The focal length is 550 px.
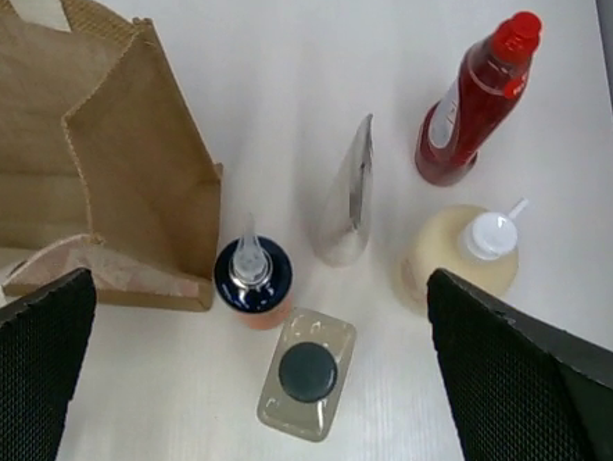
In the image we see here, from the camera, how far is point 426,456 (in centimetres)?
48.0

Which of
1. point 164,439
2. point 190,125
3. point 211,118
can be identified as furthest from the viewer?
point 211,118

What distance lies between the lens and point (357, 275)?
1.699ft

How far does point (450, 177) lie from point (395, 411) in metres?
0.22

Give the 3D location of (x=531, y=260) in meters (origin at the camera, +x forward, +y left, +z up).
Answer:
(0.526, -0.211, -0.027)

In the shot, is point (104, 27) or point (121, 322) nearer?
point (104, 27)

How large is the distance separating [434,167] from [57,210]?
0.37m

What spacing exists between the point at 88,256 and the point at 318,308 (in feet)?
0.89

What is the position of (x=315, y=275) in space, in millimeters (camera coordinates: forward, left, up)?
(517, -8, -42)

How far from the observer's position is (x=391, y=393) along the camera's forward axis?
1.615ft

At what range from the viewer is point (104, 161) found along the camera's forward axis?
1.001 feet

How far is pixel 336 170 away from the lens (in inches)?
21.40

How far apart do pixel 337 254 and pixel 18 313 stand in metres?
0.42

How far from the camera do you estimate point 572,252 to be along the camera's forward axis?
529mm

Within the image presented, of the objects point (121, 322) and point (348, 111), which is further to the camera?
point (348, 111)

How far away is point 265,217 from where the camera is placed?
0.53 metres

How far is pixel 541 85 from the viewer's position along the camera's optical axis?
57.5 cm

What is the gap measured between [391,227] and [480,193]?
9.5cm

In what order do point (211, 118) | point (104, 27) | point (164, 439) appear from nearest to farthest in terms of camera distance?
1. point (104, 27)
2. point (164, 439)
3. point (211, 118)

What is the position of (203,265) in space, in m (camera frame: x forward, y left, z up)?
(0.503, 0.096, -0.032)

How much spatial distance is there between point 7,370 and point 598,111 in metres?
0.61

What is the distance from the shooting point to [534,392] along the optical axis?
0.09 metres

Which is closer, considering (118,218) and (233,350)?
(118,218)
